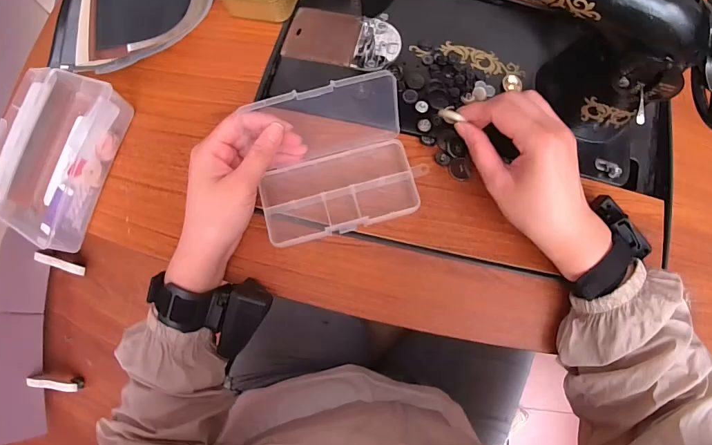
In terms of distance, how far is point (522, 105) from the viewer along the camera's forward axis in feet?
0.928

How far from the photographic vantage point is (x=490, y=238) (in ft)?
1.168

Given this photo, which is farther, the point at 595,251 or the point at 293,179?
the point at 293,179

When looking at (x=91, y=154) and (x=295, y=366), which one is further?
(x=295, y=366)

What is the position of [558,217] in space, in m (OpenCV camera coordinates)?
(0.144, -0.002, 0.279)

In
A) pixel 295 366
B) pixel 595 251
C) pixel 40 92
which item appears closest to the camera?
pixel 595 251

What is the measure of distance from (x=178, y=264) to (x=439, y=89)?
27.6 centimetres

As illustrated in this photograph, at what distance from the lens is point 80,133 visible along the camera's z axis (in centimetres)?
37.7

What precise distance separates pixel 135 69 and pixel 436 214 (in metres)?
0.353

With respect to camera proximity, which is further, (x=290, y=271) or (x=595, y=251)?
(x=290, y=271)

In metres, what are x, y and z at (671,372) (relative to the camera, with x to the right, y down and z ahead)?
(0.253, 0.128, 0.260)

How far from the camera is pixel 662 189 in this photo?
0.362m

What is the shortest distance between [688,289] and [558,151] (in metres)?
0.239

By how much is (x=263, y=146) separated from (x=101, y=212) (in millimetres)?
200

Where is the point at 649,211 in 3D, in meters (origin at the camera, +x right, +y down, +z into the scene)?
(0.292, -0.006, 0.351)

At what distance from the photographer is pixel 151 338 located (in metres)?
0.310

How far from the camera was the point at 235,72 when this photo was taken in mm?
389

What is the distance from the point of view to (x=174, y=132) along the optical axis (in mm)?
387

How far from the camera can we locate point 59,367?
110.6 centimetres

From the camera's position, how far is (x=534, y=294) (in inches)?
13.58

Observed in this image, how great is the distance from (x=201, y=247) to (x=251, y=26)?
23.6 centimetres

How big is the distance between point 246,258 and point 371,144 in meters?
0.146

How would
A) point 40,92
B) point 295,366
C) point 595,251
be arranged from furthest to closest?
1. point 295,366
2. point 40,92
3. point 595,251
